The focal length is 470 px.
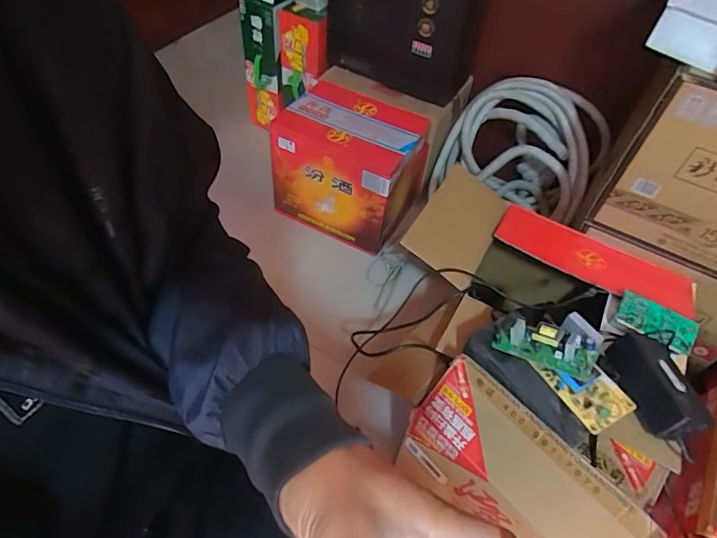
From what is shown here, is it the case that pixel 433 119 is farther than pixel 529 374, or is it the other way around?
pixel 433 119

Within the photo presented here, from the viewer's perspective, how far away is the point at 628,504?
554 mm

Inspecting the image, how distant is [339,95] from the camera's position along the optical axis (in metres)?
1.184

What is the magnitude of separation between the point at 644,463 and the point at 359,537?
61.9 centimetres

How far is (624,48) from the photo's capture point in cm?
97.2

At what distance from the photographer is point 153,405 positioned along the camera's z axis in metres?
0.309

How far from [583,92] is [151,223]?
118.0 centimetres

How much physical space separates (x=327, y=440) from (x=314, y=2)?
118.4cm

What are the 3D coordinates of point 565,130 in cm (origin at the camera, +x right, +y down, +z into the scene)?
(52.0, -34.8, 119.6)

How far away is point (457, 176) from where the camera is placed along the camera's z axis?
3.224ft

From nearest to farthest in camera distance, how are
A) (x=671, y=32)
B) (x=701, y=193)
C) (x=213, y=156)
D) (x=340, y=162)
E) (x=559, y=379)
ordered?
1. (x=213, y=156)
2. (x=559, y=379)
3. (x=671, y=32)
4. (x=701, y=193)
5. (x=340, y=162)

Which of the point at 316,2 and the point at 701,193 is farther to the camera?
the point at 316,2

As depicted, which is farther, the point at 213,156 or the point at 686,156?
the point at 686,156

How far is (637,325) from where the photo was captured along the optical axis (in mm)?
808

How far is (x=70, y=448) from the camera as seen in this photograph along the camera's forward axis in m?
0.301

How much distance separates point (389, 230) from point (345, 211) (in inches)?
5.46

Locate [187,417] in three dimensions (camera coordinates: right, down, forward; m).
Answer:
(-0.101, 0.088, 0.281)

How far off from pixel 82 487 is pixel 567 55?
1.180m

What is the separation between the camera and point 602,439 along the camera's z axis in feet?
2.245

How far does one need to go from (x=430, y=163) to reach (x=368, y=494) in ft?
3.682

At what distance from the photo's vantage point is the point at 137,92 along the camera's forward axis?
0.767ft

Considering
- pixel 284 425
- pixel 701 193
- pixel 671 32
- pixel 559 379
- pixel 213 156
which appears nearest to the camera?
pixel 284 425

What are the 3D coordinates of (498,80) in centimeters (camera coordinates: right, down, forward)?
(37.0, -49.9, 125.6)
